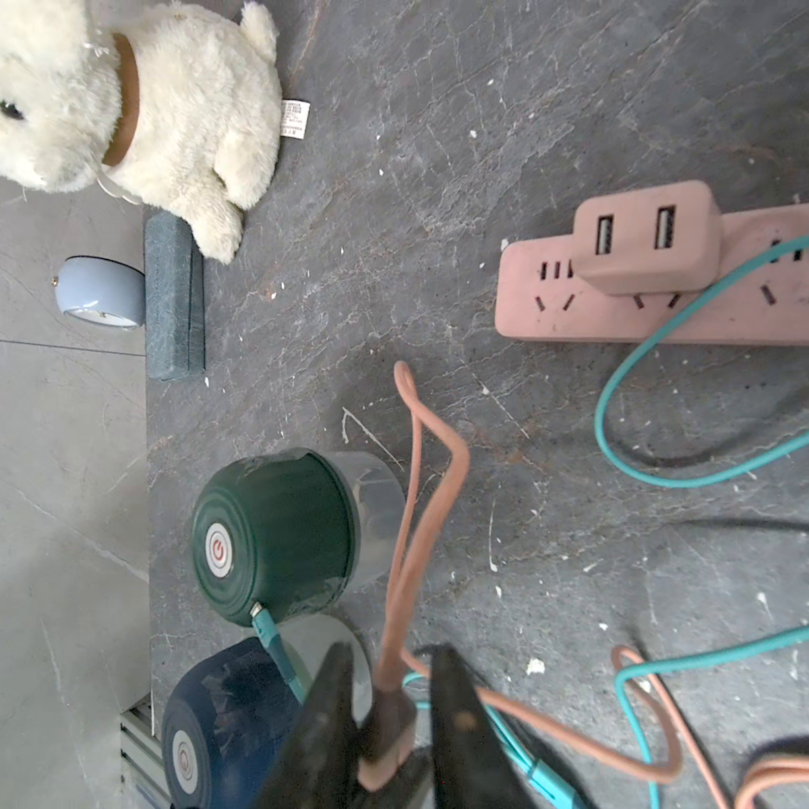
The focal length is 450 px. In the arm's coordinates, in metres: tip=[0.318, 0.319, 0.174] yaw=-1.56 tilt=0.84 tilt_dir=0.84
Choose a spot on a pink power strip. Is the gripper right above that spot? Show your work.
Pink power strip: at (806, 301)
Going straight down, the gripper lands at: (406, 660)
Offset right in the image: about 0.072 m
Offset up in the image: about 0.089 m
Image right, in the arm's axes = (cos(yaw), sin(yaw)) = (cos(-1.56), sin(-1.56)) = (0.011, -1.000)
Image up, in the arm's axes = (-sin(yaw), cos(yaw)) = (1.000, 0.011)
Move = offset right * image right + offset up * image up = 0.072 * (0.011, -1.000) + 0.089 * (1.000, 0.011) = (0.090, -0.071) m
Target = tip + move = (0.318, 0.319) + (0.090, -0.071) = (0.408, 0.248) m
Distance to move = sqrt(0.090^2 + (-0.071)^2) = 0.115 m
Lined up (within 0.02 m)? 0.115 >= 0.02, so no
